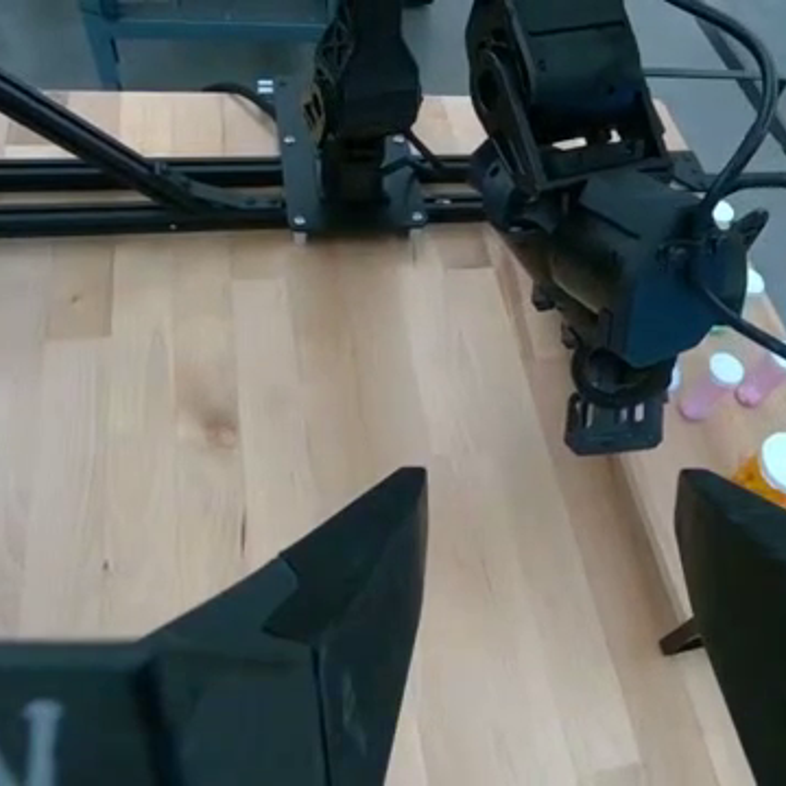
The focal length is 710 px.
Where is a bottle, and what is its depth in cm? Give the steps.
Position in the image: (712, 389)
Edge pixels: (684, 413), (735, 358)
Size in the image = sqrt((735 - 684)^2 + (413 - 358)^2) = 75 px
Actual size: about 6.0 cm
Depth = focal length * actual size / size in the image = 710 * 6.0 / 75 = 56.8 cm
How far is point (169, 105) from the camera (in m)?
0.707
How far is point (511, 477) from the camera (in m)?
0.558
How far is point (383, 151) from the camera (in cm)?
61.9
